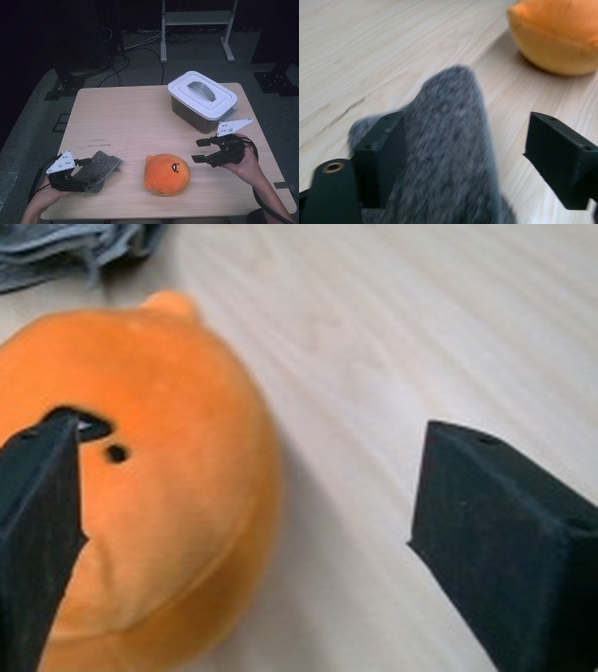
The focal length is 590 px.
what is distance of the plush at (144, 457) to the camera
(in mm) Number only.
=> 156
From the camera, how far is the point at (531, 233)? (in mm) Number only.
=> 360
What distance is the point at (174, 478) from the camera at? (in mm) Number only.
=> 157
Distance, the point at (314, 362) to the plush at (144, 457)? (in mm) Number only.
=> 165
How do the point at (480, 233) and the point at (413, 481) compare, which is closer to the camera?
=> point at (413, 481)
